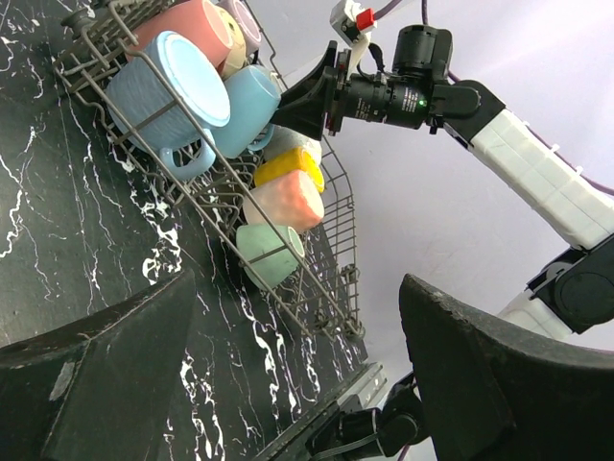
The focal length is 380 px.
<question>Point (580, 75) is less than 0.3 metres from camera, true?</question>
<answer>No</answer>
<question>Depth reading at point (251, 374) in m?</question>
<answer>0.428</answer>
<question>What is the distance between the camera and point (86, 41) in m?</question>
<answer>0.305</answer>
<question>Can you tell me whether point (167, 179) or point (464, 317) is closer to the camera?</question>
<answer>point (464, 317)</answer>
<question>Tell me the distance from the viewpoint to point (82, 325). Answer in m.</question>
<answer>0.091</answer>
